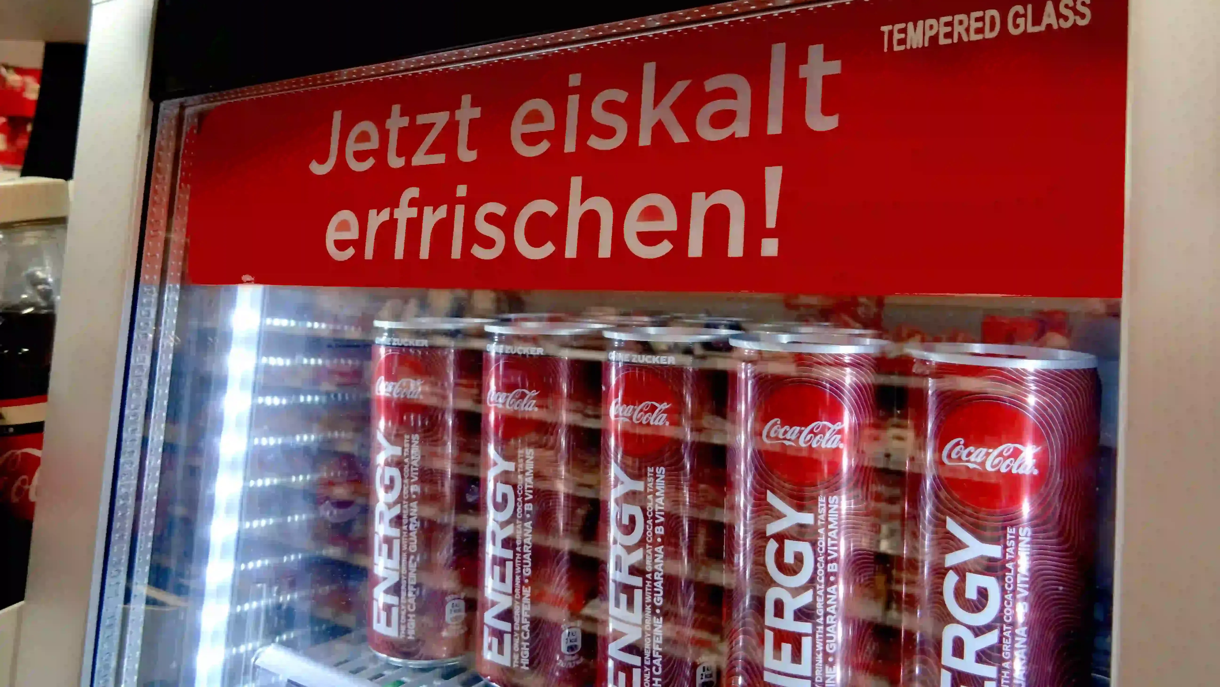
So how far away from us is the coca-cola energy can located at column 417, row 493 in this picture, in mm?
372
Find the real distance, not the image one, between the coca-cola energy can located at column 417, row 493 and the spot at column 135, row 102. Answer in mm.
208
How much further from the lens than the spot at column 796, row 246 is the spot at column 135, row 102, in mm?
129
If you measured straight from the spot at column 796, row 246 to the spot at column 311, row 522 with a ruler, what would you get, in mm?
281
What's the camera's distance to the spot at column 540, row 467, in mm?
341
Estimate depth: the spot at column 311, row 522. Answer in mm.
452
